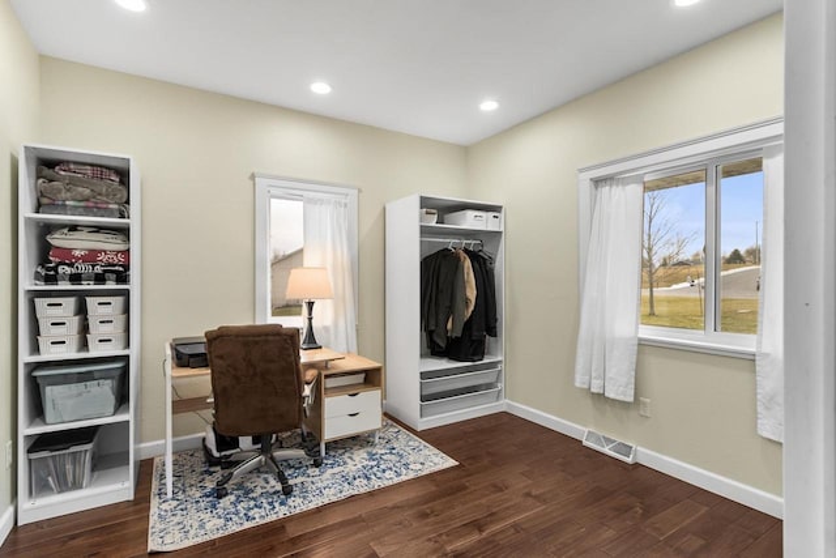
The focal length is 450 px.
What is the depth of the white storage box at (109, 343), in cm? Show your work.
Opposite edges: (87, 343), (127, 341)
Physical size: about 24.1 cm
Size in the image = sqrt((127 - 87)^2 + (343 - 341)^2) = 40 px
Distance = focal length * physical size / size in the image = 450 * 24.1 / 40 = 271.1 cm
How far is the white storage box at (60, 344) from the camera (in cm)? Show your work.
Opposite edges: (38, 345), (82, 344)
Physical size: about 25.2 cm
Size in the image = sqrt((82 - 38)^2 + (345 - 344)^2) = 44 px
Distance = focal length * physical size / size in the image = 450 * 25.2 / 44 = 257.7 cm
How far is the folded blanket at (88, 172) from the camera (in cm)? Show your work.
Opposite edges: (54, 166), (121, 177)
Physical size: about 40.2 cm
Size in the image = sqrt((121 - 54)^2 + (177 - 166)^2) = 68 px
Distance = focal length * physical size / size in the image = 450 * 40.2 / 68 = 266.0 cm
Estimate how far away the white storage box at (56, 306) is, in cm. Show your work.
Opposite edges: (34, 307), (79, 306)
Physical size: about 25.5 cm
Size in the image = sqrt((79 - 34)^2 + (307 - 306)^2) = 45 px
Distance = focal length * physical size / size in the image = 450 * 25.5 / 45 = 255.0 cm
